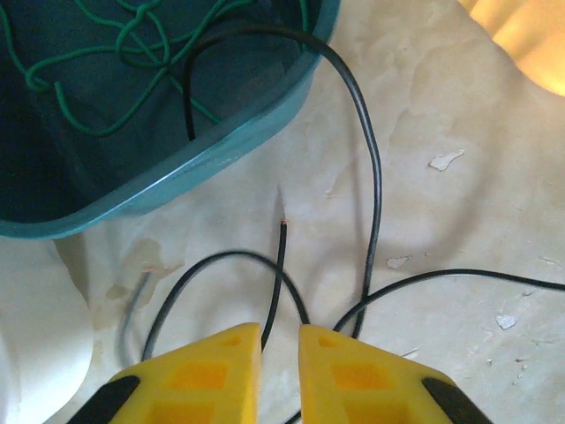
Estimate how far point (374, 333) lies from point (350, 169) in the physical scene. Answer: ~7.9 centimeters
Point (374, 333) — depth? Answer: ~16.3 centimeters
Would you say point (481, 51) lies more than 12 centimeters from where the camera is? (Y/N) Answer: Y
For this image, is the camera closer to point (130, 85) or not, when compared with point (516, 245)? (Y/N) Answer: N
What's the z-distance of point (228, 244) from the camera? Answer: ~17.4 centimeters
What's the z-distance of point (350, 169) from the camera? Answer: ~16.9 centimeters
Distance of point (80, 321) from the lens? Answer: ~16.6 centimeters
